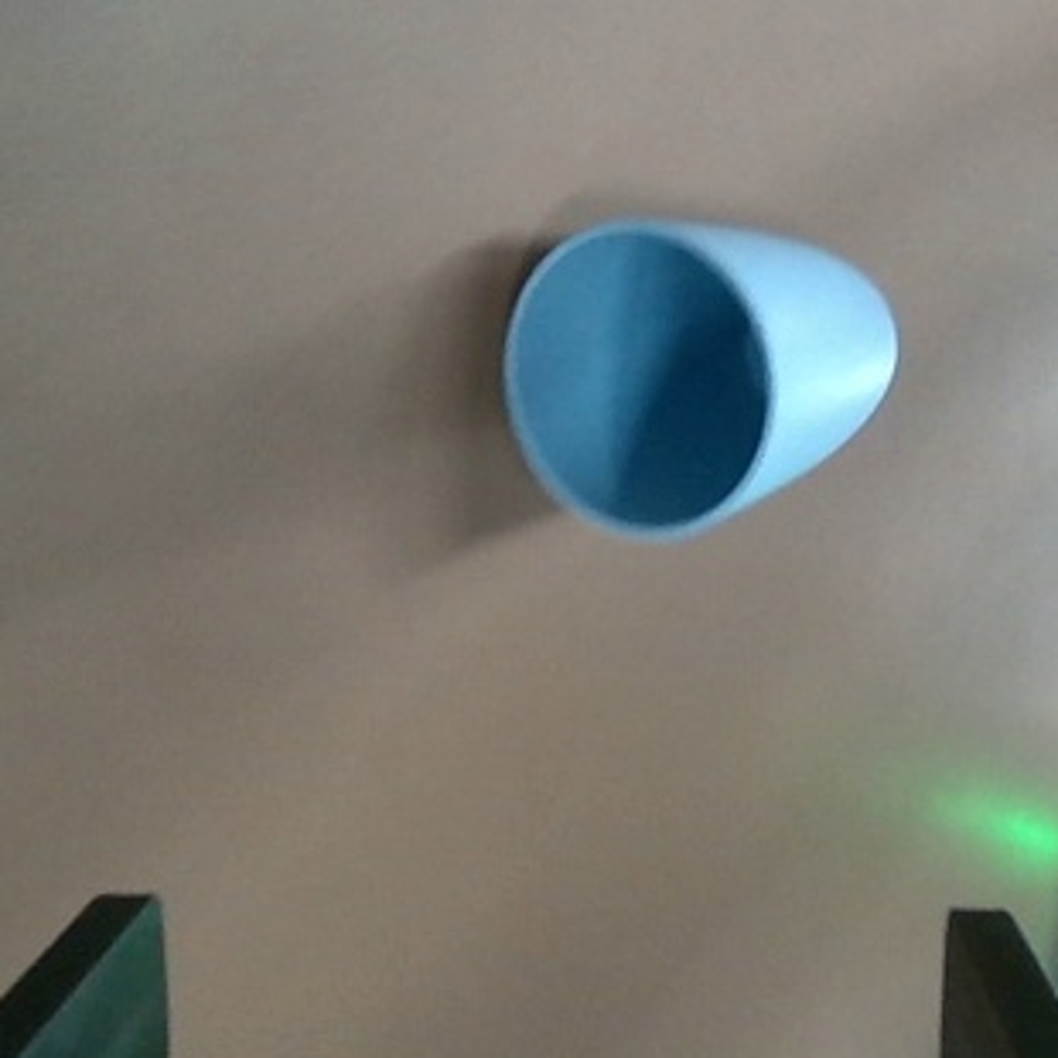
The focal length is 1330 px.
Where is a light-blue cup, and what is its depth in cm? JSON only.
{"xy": [691, 363], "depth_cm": 36.2}
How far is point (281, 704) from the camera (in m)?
0.308
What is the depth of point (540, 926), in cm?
40.9
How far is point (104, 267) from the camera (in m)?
0.249
